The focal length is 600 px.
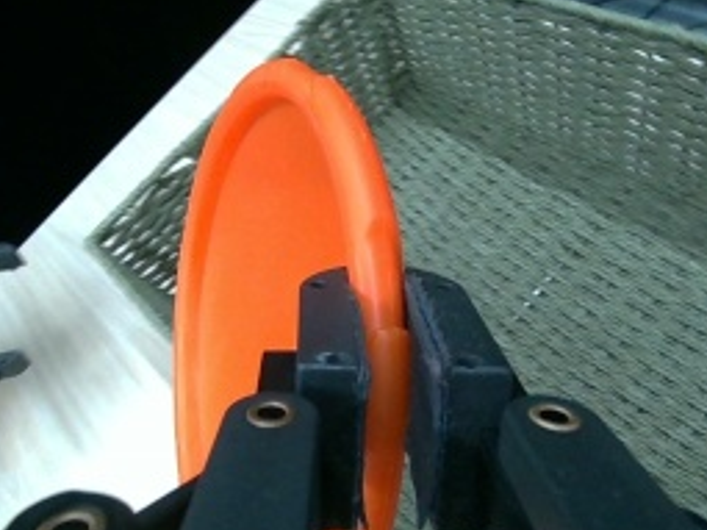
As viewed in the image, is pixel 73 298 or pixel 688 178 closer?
pixel 688 178

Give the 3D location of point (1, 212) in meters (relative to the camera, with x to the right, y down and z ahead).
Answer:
(-0.498, -0.075, 0.820)

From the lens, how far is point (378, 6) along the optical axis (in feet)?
1.341

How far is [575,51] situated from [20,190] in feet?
2.548

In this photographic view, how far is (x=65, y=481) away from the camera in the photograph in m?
0.425

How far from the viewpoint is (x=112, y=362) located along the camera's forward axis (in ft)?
1.516

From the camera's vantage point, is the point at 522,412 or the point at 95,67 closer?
the point at 522,412

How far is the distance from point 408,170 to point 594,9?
0.167 metres

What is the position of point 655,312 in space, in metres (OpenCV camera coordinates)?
(0.163, 0.026, 0.336)

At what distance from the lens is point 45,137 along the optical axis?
0.830m

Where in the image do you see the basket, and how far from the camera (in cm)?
(675, 173), 34.6 cm

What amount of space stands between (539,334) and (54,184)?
767mm

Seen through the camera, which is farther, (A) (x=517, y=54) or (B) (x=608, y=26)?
(A) (x=517, y=54)

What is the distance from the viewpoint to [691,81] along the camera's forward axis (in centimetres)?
28.9

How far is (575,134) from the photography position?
1.253 feet

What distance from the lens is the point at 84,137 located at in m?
0.875

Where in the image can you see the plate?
(284, 303)

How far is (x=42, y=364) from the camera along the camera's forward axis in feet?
1.599

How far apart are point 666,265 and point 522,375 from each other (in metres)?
0.101
